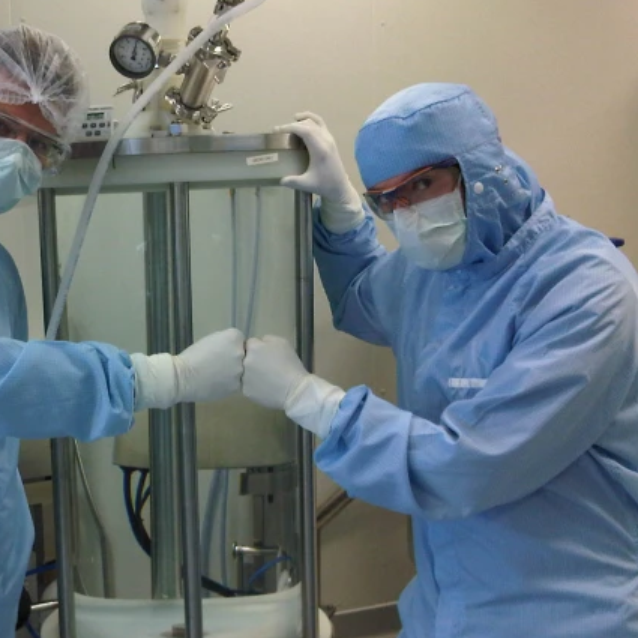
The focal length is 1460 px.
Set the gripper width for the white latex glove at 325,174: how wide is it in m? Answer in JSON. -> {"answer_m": 0.11}
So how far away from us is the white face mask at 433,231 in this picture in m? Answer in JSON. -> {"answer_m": 2.47}
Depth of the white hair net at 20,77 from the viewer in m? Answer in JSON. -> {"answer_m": 2.55}
